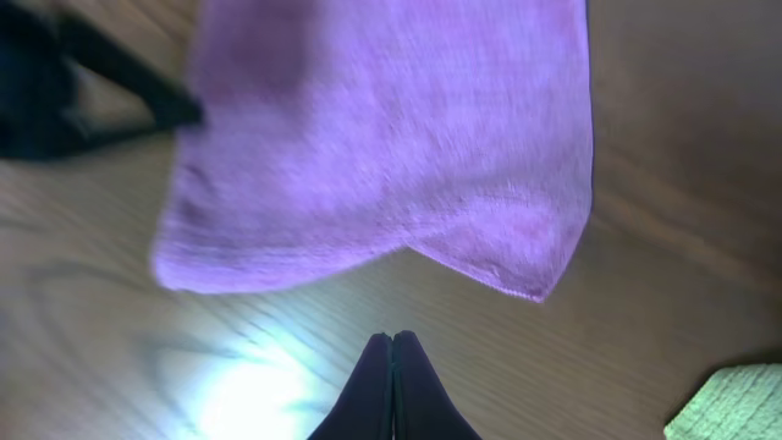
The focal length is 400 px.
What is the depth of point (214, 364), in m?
0.280
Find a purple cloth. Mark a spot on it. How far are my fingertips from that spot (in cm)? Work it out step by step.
Where the fingertips would meet: at (386, 363), depth: about 9.5 cm
Purple cloth: at (395, 138), depth: about 28.7 cm
Ahead = object depth - fingertip depth = 28.7 - 9.5 = 19.2 cm
Right of the fingertips: about 0.6 cm
Down from the fingertips: about -9.2 cm
Distance = sqrt(ahead^2 + right^2 + down^2) = sqrt(19.2^2 + 0.6^2 + (-9.2)^2) = 21.3 cm
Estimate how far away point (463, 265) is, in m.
0.268
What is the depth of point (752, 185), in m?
0.257
